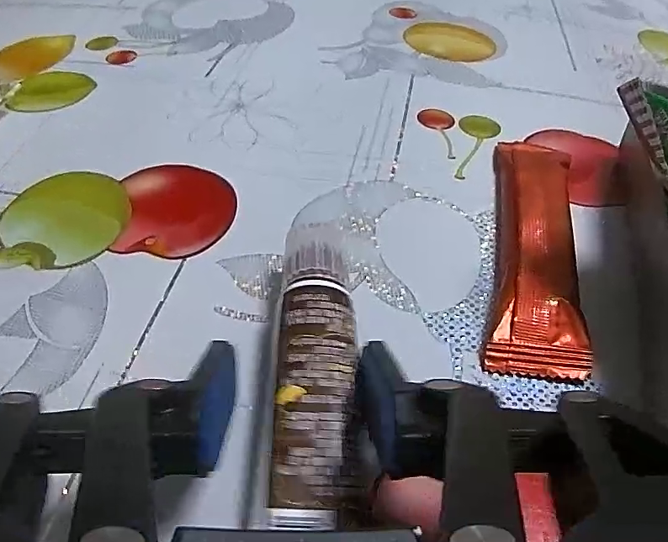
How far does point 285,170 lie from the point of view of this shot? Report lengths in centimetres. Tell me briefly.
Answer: In camera coordinates, point 285,170 has a depth of 24.8cm.
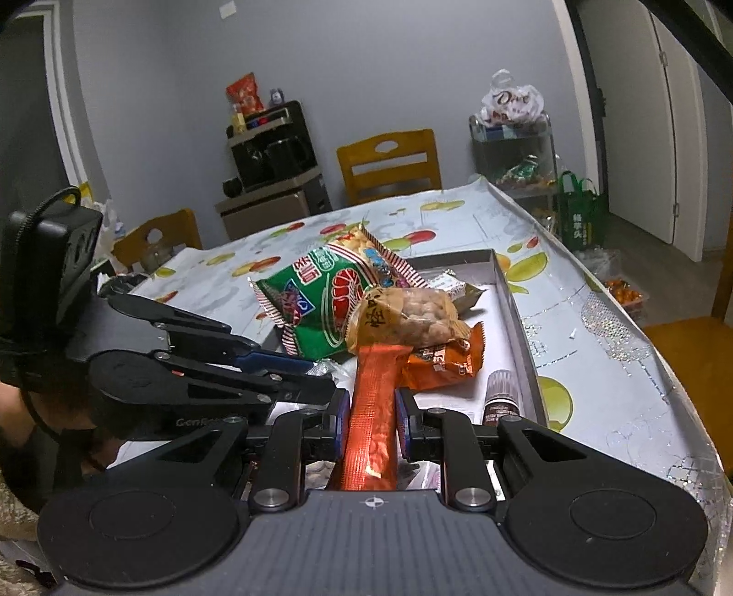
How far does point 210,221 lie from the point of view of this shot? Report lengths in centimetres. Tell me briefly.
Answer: In camera coordinates, point 210,221 has a depth of 173.6cm.
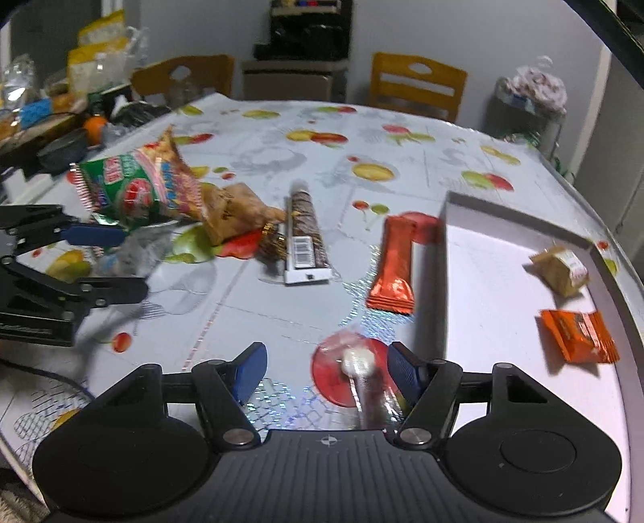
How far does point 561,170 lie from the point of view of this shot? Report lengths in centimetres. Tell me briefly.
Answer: In camera coordinates, point 561,170 has a depth of 123.2cm.
